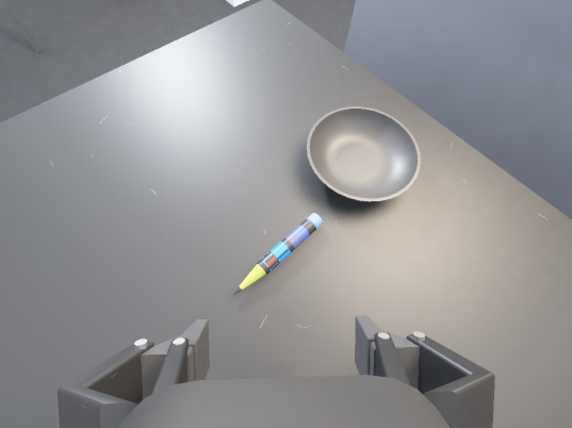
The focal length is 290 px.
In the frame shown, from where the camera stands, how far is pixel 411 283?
0.27 meters

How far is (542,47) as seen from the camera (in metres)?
0.41

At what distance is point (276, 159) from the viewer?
31.9cm

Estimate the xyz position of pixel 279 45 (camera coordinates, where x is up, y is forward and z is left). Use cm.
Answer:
(23.6, 39.3, 0.9)

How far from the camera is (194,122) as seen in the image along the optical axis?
0.34 meters

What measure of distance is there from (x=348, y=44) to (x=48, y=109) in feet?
2.06

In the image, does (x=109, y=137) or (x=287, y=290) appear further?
(x=109, y=137)

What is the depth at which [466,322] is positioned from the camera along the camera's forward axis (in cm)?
25.7

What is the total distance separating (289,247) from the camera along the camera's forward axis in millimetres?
266

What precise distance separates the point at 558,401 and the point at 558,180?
45.5 centimetres

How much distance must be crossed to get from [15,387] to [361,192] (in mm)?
329

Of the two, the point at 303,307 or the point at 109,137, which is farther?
the point at 109,137

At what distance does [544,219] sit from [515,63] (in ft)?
1.04

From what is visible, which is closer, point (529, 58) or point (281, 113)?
point (281, 113)

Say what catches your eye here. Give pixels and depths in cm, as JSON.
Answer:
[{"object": "bowl", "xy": [363, 153], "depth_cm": 32.0}, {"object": "marker", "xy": [281, 250], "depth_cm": 26.4}]

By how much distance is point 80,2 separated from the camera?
1663mm

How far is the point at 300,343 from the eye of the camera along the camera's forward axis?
0.25 metres

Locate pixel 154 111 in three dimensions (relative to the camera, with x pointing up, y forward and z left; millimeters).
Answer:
(122, 341, 155)
